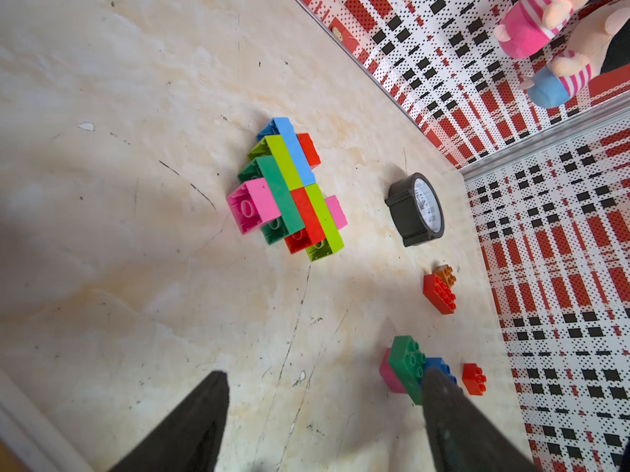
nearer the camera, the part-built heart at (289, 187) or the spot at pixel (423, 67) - The part-built heart at (289, 187)
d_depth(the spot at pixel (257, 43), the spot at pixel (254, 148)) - 6.5 cm
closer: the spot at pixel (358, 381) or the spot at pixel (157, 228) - The spot at pixel (157, 228)
